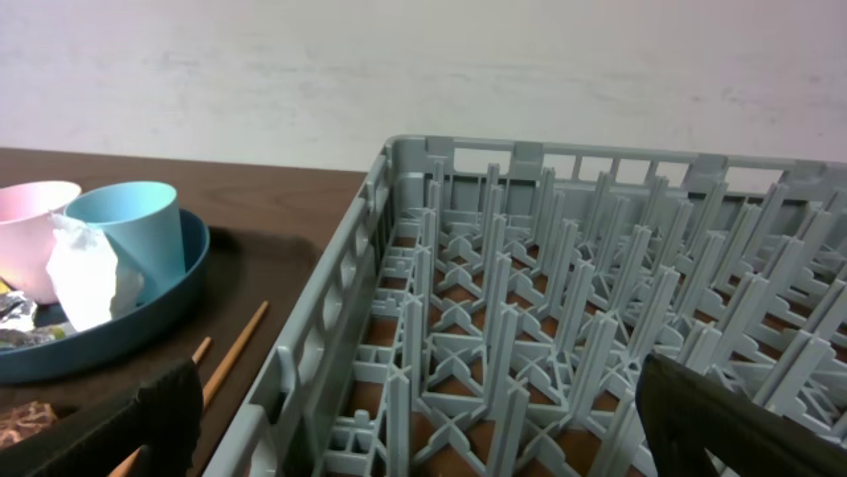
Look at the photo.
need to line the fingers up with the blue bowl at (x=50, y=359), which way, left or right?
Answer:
Left, I think.
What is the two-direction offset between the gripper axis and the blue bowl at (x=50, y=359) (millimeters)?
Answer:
It's 229 millimeters left and 108 millimeters down in the gripper's frame.
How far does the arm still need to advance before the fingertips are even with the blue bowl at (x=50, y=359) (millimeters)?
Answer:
About 134 millimeters along the axis.
